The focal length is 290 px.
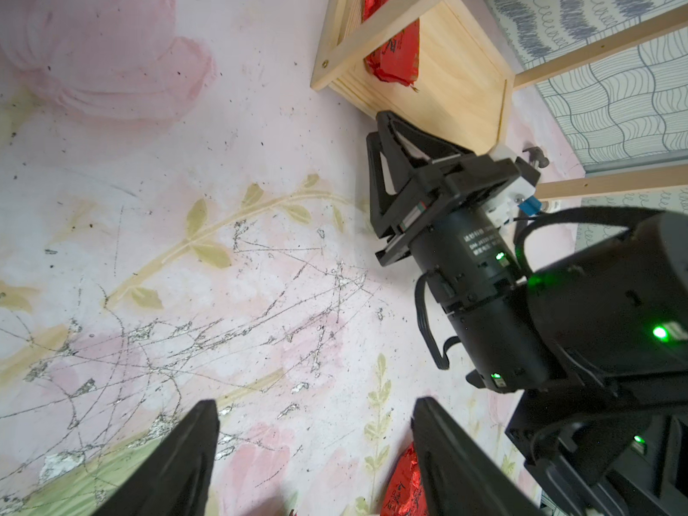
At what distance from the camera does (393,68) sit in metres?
0.250

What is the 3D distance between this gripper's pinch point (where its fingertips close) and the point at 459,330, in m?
0.139

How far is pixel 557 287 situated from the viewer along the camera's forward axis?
0.156 m

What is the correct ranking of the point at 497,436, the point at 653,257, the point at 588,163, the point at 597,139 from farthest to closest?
the point at 588,163, the point at 597,139, the point at 497,436, the point at 653,257

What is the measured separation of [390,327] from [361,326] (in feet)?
0.141

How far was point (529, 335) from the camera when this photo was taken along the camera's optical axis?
180mm

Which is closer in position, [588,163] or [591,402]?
[591,402]

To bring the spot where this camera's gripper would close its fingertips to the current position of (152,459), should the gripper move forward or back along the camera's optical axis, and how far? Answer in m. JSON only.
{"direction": "back", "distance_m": 0.030}

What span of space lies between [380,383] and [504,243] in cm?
19.0

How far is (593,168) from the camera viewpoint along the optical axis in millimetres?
771

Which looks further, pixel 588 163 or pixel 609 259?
pixel 588 163

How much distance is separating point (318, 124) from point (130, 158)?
150 mm

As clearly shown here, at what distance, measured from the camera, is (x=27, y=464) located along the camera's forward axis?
14.3 centimetres

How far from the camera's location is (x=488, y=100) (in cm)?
39.8

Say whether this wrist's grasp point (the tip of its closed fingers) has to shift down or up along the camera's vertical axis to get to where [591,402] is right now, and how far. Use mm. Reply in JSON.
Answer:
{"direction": "down", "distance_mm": 25}

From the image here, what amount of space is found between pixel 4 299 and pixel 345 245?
0.232m

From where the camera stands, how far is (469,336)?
19.8cm

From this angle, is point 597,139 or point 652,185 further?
point 597,139

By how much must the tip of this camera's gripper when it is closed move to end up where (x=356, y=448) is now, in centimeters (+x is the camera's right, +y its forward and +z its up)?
(2.1, 20.5, -13.2)

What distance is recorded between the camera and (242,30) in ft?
0.679

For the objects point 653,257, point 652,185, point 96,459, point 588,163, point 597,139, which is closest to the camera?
point 653,257

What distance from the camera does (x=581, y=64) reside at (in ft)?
1.246

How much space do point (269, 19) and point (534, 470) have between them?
0.344 meters

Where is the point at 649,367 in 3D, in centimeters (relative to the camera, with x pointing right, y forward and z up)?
(13.2, 14.1, -4.4)

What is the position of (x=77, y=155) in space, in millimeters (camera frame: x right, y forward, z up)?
(-153, 150, 55)

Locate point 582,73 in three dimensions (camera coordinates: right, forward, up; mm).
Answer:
(416, 547, 304)

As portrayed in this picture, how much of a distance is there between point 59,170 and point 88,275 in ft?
0.188
